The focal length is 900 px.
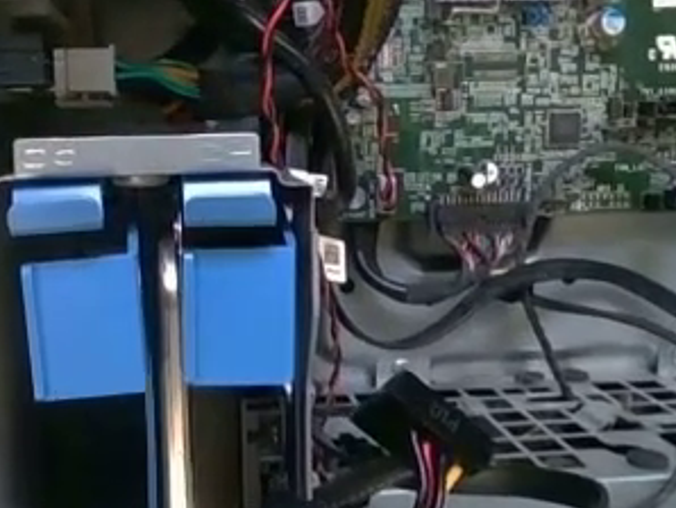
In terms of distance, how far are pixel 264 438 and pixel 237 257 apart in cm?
3.8

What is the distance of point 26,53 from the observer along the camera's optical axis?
169 millimetres

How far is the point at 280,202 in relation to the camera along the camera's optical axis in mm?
169

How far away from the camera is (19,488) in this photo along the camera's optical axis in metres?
0.23

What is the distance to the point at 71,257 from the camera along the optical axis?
16.2 centimetres

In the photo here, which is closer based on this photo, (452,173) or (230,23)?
(230,23)

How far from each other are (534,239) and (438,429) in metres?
0.17

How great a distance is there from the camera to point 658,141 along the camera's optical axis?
0.33 m

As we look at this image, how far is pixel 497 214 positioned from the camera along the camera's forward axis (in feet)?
1.04

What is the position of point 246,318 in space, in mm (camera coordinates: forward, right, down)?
(167, -17, 12)

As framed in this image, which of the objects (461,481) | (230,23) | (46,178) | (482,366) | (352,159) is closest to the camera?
(46,178)

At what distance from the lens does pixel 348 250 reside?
0.32m

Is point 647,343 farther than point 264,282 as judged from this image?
Yes

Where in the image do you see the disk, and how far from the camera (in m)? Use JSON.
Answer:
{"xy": [166, 402], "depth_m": 0.172}

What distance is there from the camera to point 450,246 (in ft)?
1.03

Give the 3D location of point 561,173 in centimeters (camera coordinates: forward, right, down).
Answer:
(32.1, 7.5, -2.7)

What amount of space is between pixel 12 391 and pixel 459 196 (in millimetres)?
165

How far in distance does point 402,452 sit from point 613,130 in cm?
18.1
